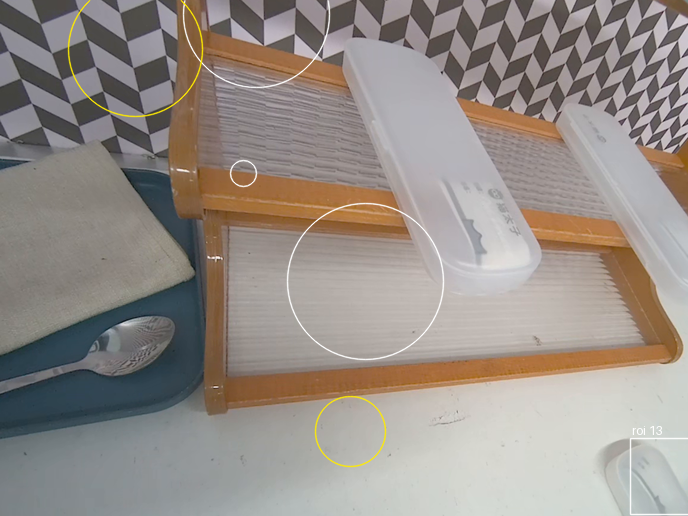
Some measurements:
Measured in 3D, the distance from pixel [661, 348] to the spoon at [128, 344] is 52.2cm.
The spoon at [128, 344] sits 32.7cm from the camera.
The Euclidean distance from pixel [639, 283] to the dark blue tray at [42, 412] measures 58.1cm.
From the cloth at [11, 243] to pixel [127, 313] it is 8.6cm.
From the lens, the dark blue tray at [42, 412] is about 30.9cm away.
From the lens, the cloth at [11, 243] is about 36.8cm away.
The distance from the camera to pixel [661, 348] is 39.1cm.
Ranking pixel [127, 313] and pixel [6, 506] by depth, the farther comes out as pixel [127, 313].
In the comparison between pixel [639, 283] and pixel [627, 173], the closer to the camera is pixel [627, 173].
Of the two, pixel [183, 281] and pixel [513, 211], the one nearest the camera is pixel [513, 211].
